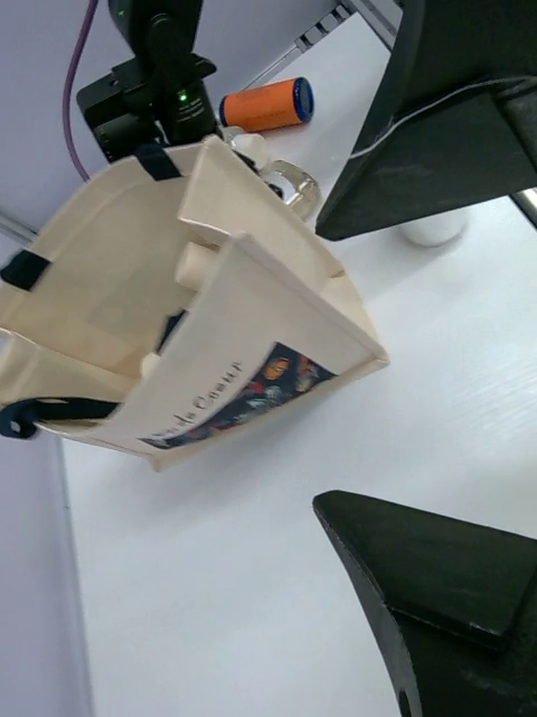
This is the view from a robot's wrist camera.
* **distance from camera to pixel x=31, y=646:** 52.3 cm.
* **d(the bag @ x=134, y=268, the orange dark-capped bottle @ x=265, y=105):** 33.0 cm.
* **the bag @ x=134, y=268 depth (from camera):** 47.5 cm.
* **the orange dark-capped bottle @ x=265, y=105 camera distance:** 61.9 cm.
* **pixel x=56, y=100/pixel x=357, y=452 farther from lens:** Pixel x=56, y=100.
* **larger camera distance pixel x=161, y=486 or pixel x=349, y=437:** Pixel x=161, y=486.
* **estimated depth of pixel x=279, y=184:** 58.6 cm.
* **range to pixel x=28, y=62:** 65.7 cm.
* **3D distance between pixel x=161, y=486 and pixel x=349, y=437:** 26.1 cm.
